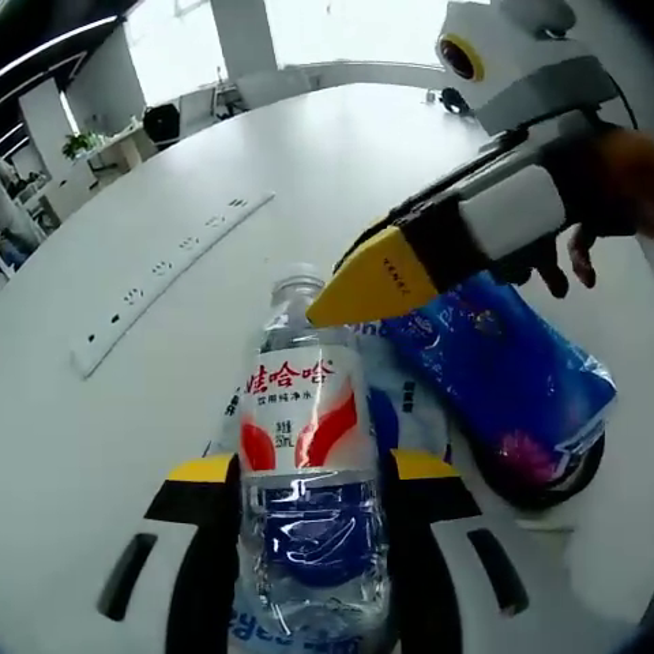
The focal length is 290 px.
Hey, how wide's the red-and-white label?
1: 29 millimetres
2: 46 millimetres

2

From the camera's point of view, is the blue packet seen at (530, 395) or the long white power strip farther away?
1: the long white power strip
2: the blue packet

1

I'd like the distance from the camera to the red-and-white label.
1: 68 millimetres
2: 99 millimetres
3: 32 millimetres
4: 47 millimetres

2

